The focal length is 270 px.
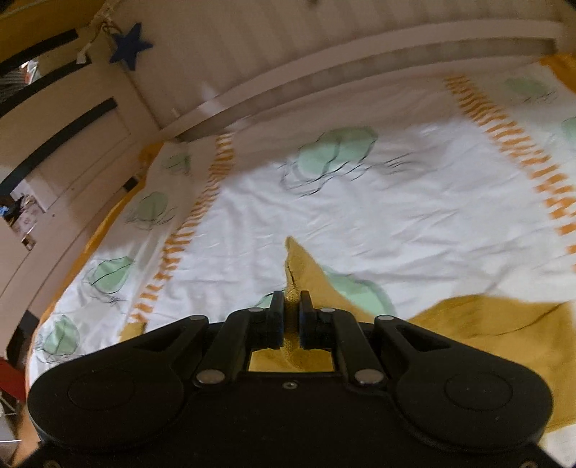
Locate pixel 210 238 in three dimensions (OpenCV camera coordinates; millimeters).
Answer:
(-184, 4, 588)

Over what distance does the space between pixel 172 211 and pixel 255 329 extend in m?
0.73

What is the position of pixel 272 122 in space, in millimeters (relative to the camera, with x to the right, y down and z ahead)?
(-63, -377, 836)

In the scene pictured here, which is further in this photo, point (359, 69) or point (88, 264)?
point (359, 69)

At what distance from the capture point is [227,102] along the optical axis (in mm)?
905

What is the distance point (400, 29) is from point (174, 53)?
0.84 meters

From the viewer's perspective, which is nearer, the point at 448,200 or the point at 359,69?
the point at 448,200

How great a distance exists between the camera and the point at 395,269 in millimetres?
318

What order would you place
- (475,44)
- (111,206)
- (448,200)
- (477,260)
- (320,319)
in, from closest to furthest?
(320,319)
(477,260)
(448,200)
(475,44)
(111,206)

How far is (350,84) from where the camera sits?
29.60 inches

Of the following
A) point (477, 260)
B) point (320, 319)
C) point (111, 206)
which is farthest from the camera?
point (111, 206)

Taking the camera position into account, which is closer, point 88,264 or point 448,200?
point 448,200

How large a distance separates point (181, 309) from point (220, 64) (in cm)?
86.9

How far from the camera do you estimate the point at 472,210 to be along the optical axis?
319 mm

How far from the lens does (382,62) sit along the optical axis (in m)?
0.71

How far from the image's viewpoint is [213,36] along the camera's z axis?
75.7cm

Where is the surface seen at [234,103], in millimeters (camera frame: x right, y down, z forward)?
(-215, -498, 905)

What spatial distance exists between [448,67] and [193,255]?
89.6 cm

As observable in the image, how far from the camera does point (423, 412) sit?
0.136 feet

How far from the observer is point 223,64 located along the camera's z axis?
83.3cm

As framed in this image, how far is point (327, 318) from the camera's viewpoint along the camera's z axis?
0.321 ft

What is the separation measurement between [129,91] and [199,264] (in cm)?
98.4

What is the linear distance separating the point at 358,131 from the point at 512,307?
22.30 inches
